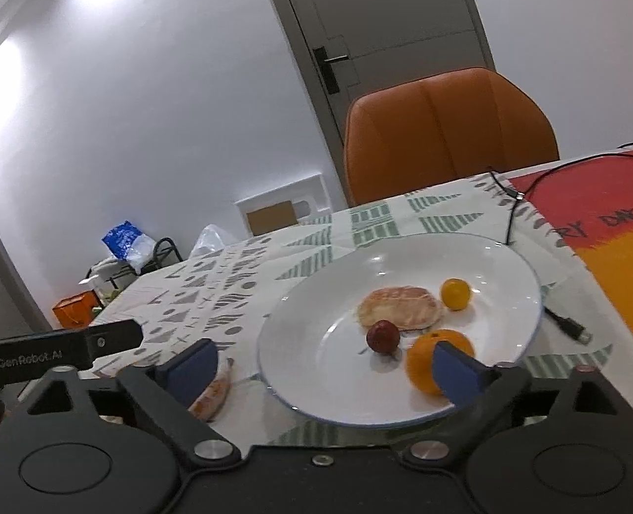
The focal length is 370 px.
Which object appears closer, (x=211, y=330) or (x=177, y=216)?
(x=211, y=330)

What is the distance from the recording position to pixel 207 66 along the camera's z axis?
5.143 ft

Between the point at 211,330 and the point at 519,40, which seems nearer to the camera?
the point at 211,330

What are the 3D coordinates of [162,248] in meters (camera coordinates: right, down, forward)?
(-0.880, -0.046, 1.974)

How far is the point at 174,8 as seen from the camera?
143.3 centimetres

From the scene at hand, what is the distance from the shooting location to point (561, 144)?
3.594 feet

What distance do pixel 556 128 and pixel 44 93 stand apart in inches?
106.11

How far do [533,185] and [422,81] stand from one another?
1.515 feet

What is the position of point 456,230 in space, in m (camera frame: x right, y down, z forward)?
(0.157, -0.030, 0.392)

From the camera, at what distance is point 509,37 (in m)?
1.145

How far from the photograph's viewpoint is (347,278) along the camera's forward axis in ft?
1.086

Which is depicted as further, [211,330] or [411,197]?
[411,197]

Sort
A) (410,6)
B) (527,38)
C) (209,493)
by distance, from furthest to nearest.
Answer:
(410,6) > (527,38) > (209,493)

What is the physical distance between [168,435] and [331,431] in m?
0.182

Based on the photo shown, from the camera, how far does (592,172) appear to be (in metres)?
0.402

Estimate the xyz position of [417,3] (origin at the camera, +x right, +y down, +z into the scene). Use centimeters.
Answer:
(45.1, -115.0, 133.7)

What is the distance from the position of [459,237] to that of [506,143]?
0.552 m

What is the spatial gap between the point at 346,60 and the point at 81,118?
152.8 centimetres

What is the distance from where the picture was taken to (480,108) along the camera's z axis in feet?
2.331

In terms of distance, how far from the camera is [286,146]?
1714mm

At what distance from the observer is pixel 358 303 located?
320 millimetres

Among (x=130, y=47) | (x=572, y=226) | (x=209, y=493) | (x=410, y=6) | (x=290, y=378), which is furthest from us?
(x=130, y=47)

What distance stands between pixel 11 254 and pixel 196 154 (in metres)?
1.765
